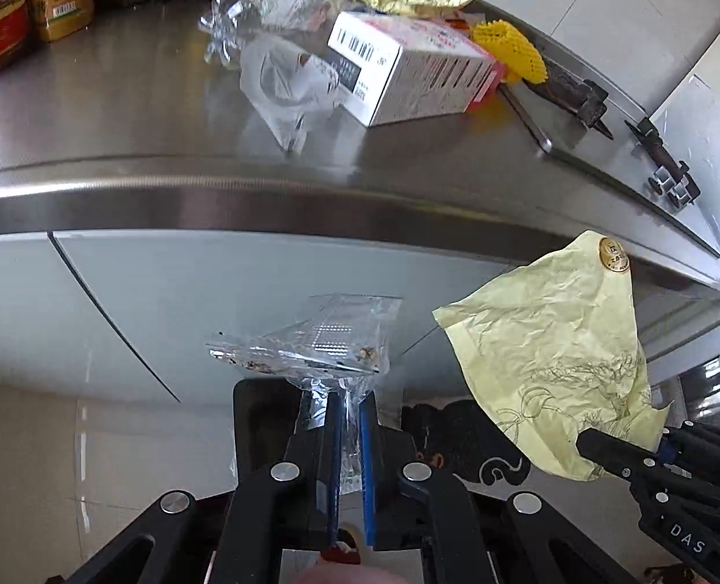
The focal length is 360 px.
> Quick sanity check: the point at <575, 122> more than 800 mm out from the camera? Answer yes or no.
No.
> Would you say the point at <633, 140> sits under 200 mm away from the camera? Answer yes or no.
No.
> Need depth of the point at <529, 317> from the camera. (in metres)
0.17 m.
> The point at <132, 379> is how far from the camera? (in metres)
0.53 m.
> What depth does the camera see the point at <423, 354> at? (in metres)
0.54 m.
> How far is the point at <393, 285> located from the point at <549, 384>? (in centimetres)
17 cm.
